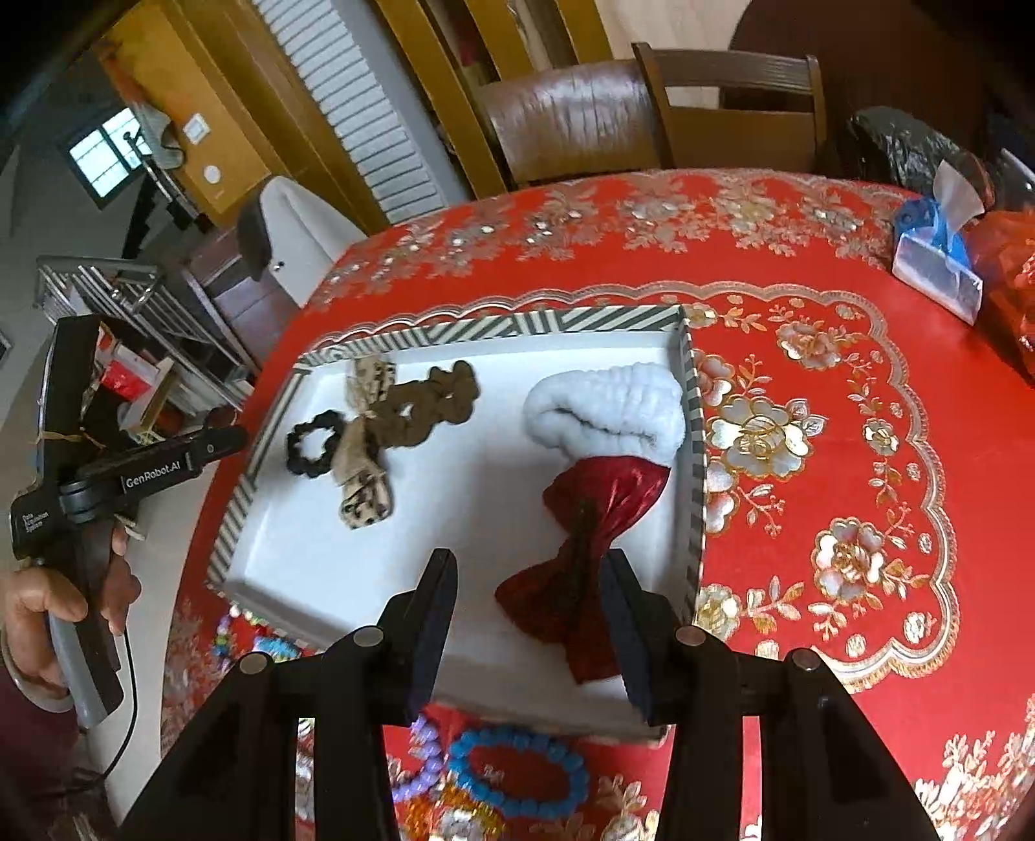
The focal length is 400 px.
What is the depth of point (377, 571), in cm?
23.1
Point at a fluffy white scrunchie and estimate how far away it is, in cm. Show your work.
Pixel: (627, 410)
Opposite edges: (523, 406), (683, 416)
Span in pixels = √((683 - 523)² + (416 - 406)²) = 160 px
True span ≈ 8.2 cm
Depth = focal length × true span / span in pixels = 400 × 8.2 / 160 = 20.5 cm
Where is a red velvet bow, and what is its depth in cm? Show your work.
Pixel: (598, 497)
Opposite edges: (554, 642), (601, 456)
Span in pixels = √((601 - 554)² + (642 - 456)²) = 192 px
True span ≈ 9.4 cm
Depth = focal length × true span / span in pixels = 400 × 9.4 / 192 = 19.6 cm
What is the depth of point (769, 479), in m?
0.187
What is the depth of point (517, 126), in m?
0.649
